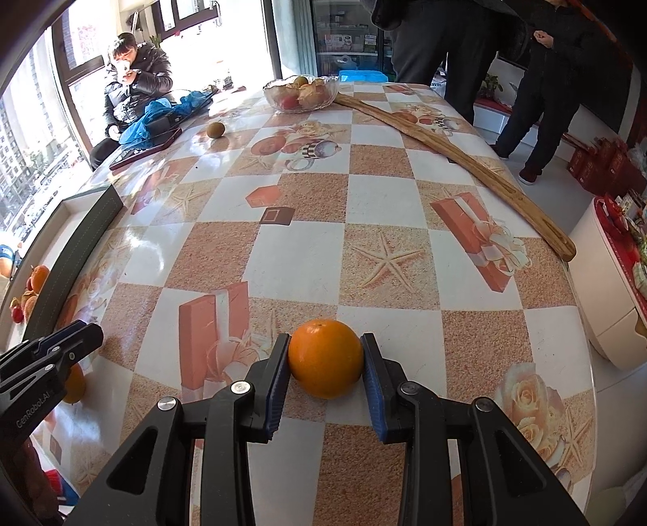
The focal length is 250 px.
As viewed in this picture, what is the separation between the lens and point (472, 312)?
0.439 feet

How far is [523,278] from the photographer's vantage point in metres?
0.141

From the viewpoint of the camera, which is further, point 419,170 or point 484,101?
point 484,101

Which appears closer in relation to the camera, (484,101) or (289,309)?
(289,309)

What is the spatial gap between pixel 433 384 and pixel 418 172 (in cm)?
19.2

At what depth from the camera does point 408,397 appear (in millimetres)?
68

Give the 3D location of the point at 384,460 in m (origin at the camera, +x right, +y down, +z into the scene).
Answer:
(0.028, 0.088, 0.093)

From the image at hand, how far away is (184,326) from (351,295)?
0.107 m

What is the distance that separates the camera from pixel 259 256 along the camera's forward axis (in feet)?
0.547

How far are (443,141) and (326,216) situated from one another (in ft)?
0.594

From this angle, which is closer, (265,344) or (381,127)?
(265,344)

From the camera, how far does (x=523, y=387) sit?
0.102 metres

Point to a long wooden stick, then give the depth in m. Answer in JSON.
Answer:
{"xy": [453, 154], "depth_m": 0.218}

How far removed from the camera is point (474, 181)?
20.6 centimetres

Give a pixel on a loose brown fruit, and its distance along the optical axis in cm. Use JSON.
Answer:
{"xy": [215, 130], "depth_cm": 28.7}

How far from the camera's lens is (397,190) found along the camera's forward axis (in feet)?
0.655

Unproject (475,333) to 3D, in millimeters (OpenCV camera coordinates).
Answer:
(88, 34, 126)

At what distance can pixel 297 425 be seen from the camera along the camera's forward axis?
107 mm

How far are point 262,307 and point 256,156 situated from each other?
18.9cm
